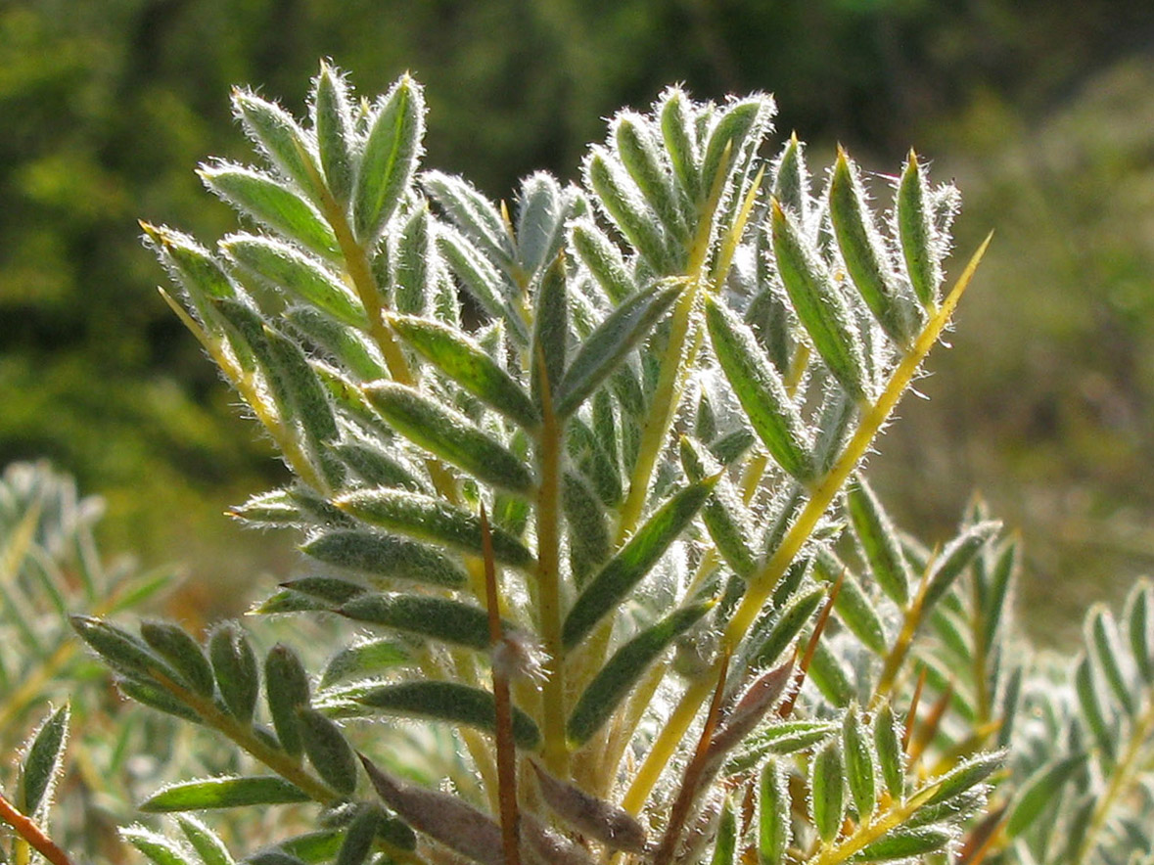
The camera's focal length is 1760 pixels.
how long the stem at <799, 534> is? Best guess, 3.8 cm.
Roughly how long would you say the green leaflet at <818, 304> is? Maybe 1.2 cm.
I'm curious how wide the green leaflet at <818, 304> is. 0.3 cm or so.
